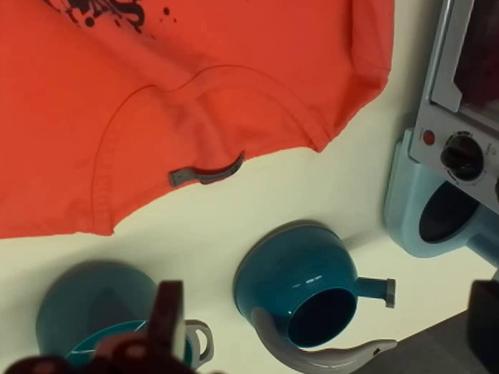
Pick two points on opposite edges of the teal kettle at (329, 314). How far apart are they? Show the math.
Real span ≈ 15.0 cm
Opposite edges: (249, 251), (378, 353)
Span in the image = √((378 − 249)² + (353 − 251)²) = 164 px
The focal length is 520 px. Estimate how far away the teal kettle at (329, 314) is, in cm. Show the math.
Depth = focal length × real span ÷ span in the image = 520 × 15.0 ÷ 164 = 47.6 cm
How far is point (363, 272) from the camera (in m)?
0.61
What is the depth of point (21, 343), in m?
0.45
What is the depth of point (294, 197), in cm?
49.4
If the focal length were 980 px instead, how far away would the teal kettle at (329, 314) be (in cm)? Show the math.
Depth = focal length × real span ÷ span in the image = 980 × 15.0 ÷ 164 = 89.6 cm
